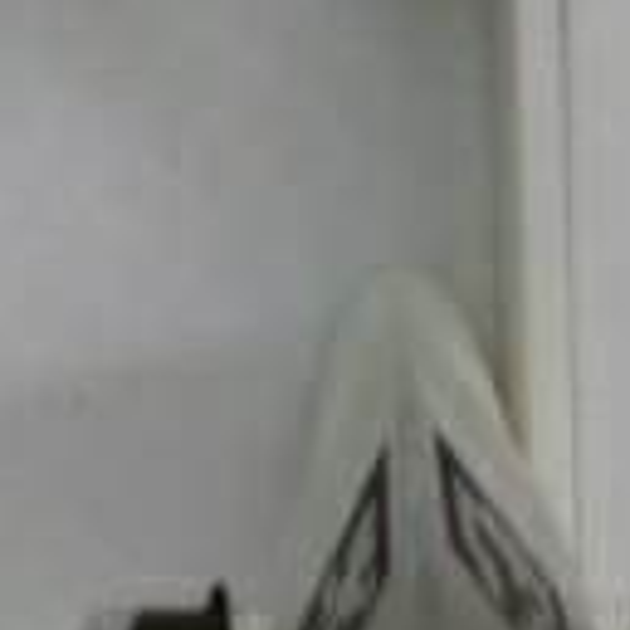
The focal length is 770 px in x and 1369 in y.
What's the camera depth reading for the spot at pixel 432,70?
Answer: 5 inches
What is the depth value of the spot at pixel 21,168?
Answer: 6 inches
How far is it from the spot at pixel 432,70 over to the spot at pixel 124,373?
Answer: 3 inches
The spot at pixel 65,495 from the spot at pixel 398,266, distance?
Answer: 3 inches
